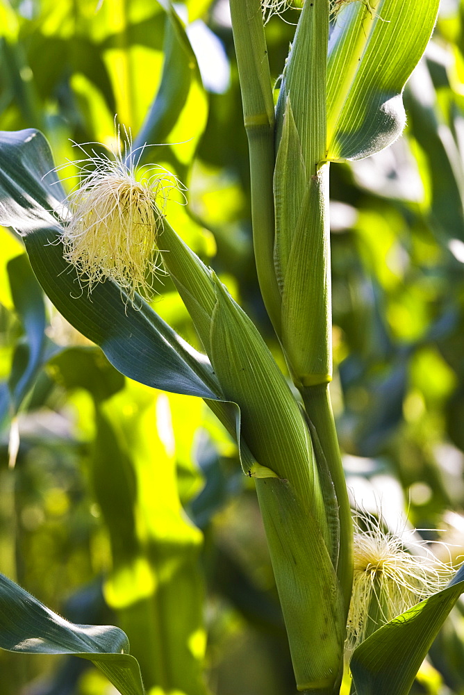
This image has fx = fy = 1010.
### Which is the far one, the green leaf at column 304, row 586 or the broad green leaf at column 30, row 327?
the broad green leaf

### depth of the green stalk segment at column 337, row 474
57.0 centimeters

